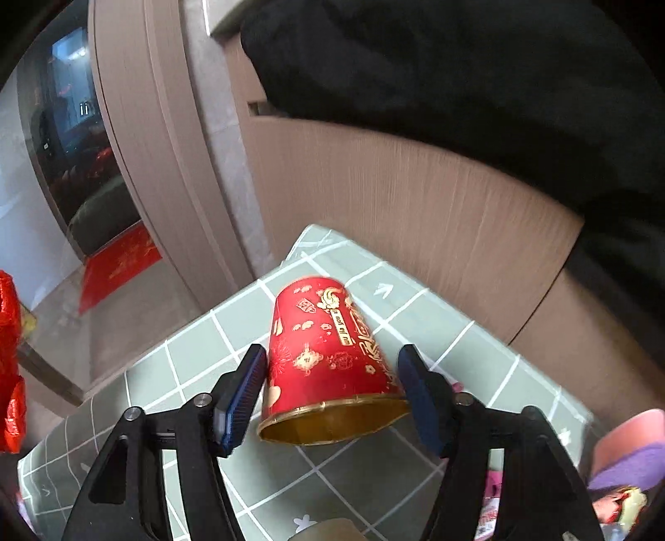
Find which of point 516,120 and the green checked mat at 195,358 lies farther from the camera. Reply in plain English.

Of point 516,120 and the green checked mat at 195,358, the more distant from the viewpoint is the green checked mat at 195,358.

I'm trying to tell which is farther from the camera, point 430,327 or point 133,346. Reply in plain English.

Of the two, point 430,327 and point 133,346, the farther is point 133,346.

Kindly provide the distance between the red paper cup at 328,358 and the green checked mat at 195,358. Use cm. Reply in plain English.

In the real scene, the red paper cup at 328,358 and the green checked mat at 195,358 are separated by 11.8cm, point to point.

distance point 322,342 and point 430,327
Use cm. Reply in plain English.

The distance separating point 322,342 and point 430,327 is roughly 9.7cm.

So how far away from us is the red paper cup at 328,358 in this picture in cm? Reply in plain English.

The distance from the camera to the red paper cup at 328,358 is 10.4cm.

